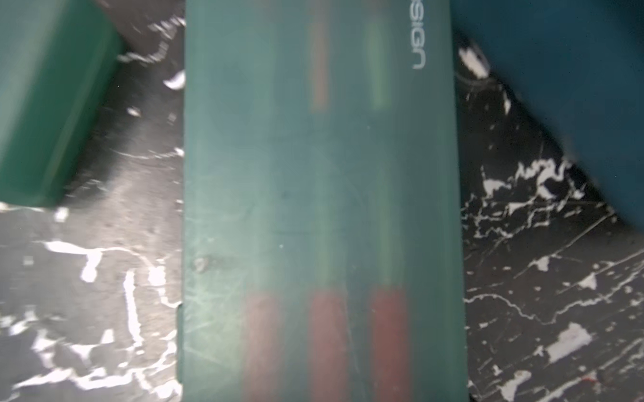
Q1. In this image, is the green pencil case located at (325, 207) over 20 cm away from the camera?
[a] No
[b] Yes
A1. a

Q2. From the camera, how far is point (536, 119)?
[a] 23.9 cm
[b] 13.1 cm
[c] 3.9 cm
[d] 7.2 cm
A2. b

Q3. What is the distance between point (77, 186) and the green pencil case located at (325, 207), measured point to point?
[a] 5.2 cm
[b] 9.6 cm
A3. b

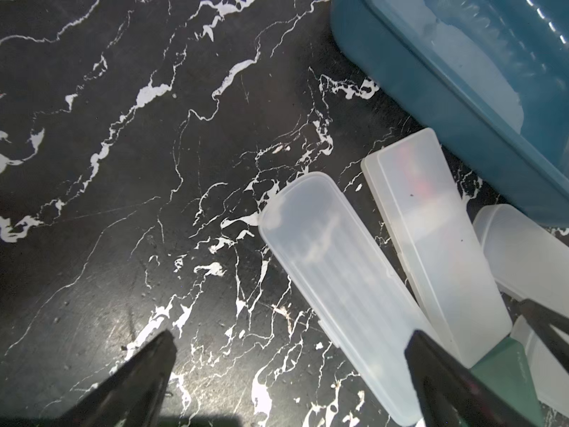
Q4. In this image, is the blue box located at (477, 129) over 40 cm away from the camera?
[a] No
[b] Yes
A4. a

Q5. From the camera, how far is the green case located at (502, 369)?
[a] 9.0 cm
[b] 21.6 cm
[c] 14.0 cm
[d] 5.8 cm
A5. b

Q6. What is the distance between point (366, 370) and the green case located at (502, 369), measured point to point?
[a] 7.1 cm
[b] 13.3 cm
[c] 25.0 cm
[d] 46.8 cm
A6. b

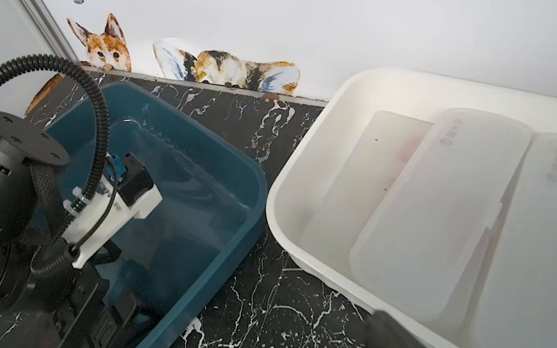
Q7. In this image, is point (453, 262) over 71 cm away from the camera?
[a] Yes
[b] No
A7. b

Q8. From the camera, how far is the frosted white cases located at (439, 209)?
[a] 104.3 cm
[b] 48.8 cm
[c] 33.4 cm
[d] 71.4 cm
A8. c

Q9. What is the distance between the white box located at (291, 209) and the frosted white cases located at (439, 209), measured point to point?
[a] 20.2 cm
[b] 12.8 cm
A9. b

